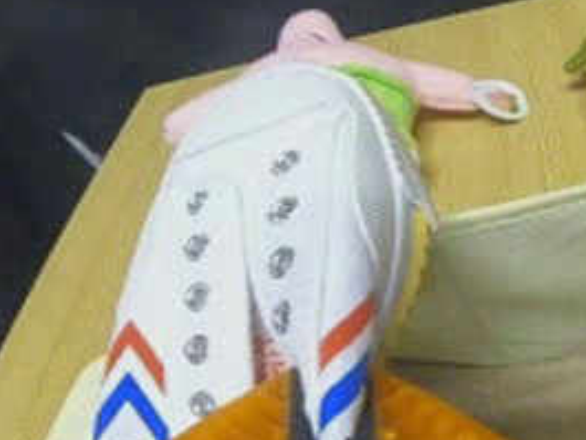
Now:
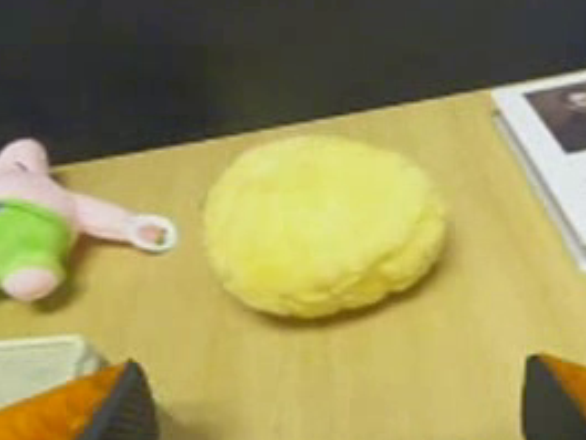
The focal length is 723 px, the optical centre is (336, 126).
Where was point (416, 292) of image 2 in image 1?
out of view
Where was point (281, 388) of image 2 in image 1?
out of view
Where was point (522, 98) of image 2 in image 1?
out of view
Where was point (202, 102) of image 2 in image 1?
out of view
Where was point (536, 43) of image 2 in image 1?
out of view
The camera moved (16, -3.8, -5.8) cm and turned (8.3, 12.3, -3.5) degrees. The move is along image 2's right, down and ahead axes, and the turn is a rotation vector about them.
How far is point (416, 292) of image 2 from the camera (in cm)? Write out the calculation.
In image 1: out of view, so can't triangulate
Depth ≈ 46.8 cm
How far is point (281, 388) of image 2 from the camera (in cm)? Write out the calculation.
In image 1: out of view, so can't triangulate
Depth ≈ 40.6 cm
